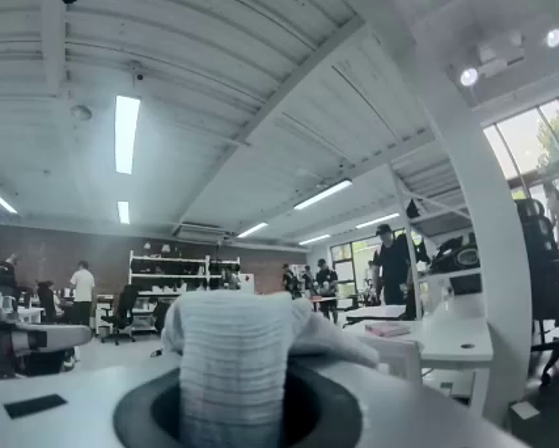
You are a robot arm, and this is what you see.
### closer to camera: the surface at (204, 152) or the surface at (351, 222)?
the surface at (204, 152)

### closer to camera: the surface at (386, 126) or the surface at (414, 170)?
the surface at (414, 170)

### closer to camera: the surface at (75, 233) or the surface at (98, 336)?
the surface at (98, 336)

